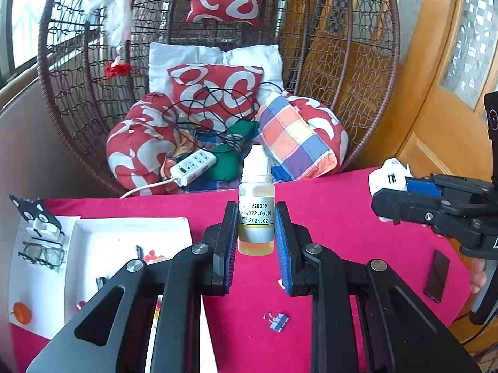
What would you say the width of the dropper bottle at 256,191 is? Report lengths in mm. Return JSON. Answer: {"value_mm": 19}
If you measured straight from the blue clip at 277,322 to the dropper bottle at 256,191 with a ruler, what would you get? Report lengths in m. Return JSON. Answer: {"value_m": 0.320}
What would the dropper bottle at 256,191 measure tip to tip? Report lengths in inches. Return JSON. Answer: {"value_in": 2.5}
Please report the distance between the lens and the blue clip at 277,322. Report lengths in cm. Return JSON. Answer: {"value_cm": 28.6}
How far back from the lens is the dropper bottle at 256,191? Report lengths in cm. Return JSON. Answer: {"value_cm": 11.0}
